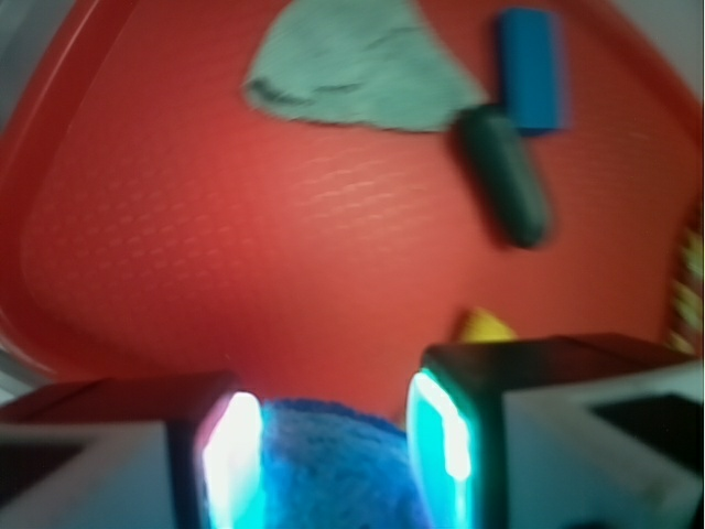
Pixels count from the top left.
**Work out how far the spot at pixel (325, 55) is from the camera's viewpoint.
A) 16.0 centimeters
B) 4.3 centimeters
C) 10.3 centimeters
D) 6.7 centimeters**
A

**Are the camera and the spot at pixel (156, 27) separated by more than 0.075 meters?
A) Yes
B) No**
A

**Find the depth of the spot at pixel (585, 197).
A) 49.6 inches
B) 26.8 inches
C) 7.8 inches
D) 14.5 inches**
C

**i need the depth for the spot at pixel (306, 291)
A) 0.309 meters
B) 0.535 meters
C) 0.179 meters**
C

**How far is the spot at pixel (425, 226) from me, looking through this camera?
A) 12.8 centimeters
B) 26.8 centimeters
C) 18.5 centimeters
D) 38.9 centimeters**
C

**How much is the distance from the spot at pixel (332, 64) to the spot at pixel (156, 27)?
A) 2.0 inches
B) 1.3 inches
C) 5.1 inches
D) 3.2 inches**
D

